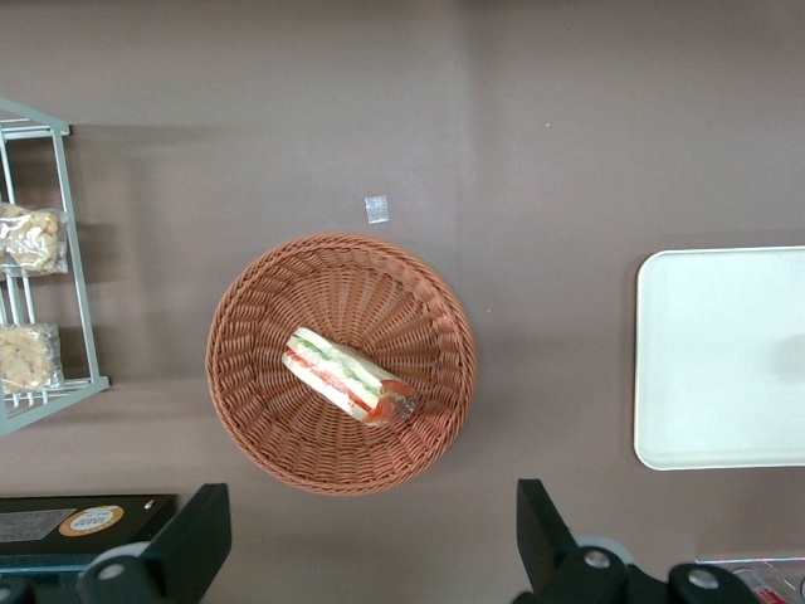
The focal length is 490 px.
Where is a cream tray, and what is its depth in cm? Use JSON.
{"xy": [717, 378], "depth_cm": 58.1}
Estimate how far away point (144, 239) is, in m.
0.575
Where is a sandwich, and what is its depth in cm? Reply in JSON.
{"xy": [346, 376], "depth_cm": 48.7}
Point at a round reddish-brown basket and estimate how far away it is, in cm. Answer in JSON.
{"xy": [252, 415], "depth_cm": 56.4}
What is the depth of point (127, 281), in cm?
58.0
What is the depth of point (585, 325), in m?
0.578
